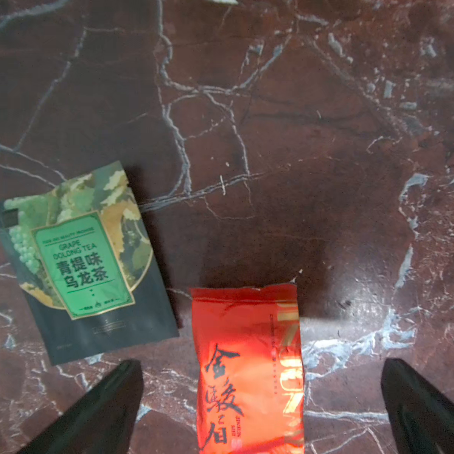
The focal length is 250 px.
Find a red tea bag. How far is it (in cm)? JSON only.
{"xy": [245, 322], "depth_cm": 12.5}
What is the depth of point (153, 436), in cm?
15.4
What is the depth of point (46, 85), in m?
0.127
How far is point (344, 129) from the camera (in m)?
0.124
